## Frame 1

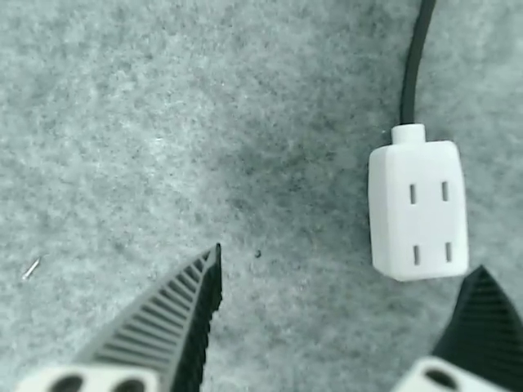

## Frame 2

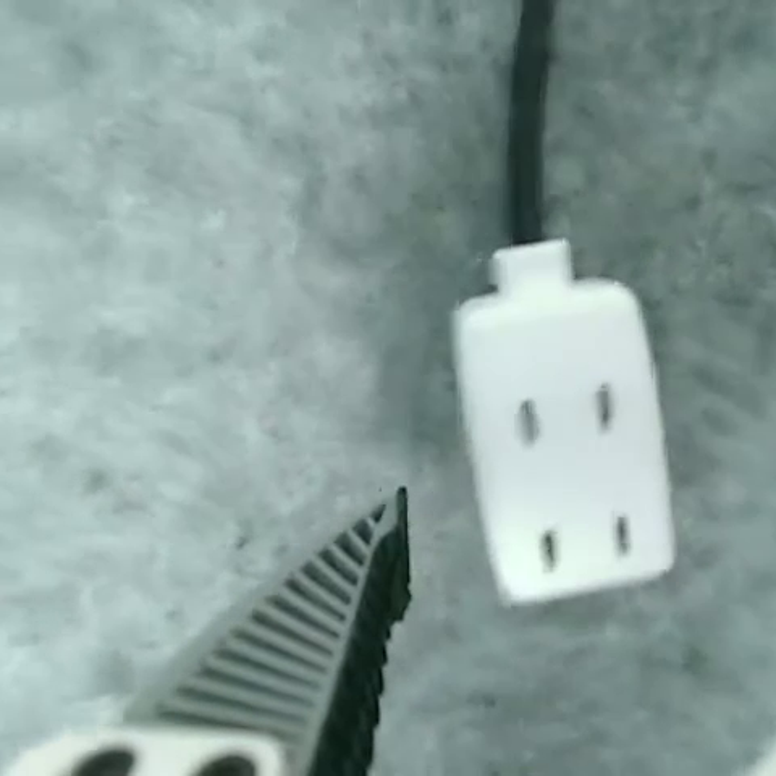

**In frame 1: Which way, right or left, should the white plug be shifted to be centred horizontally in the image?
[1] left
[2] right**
[1] left

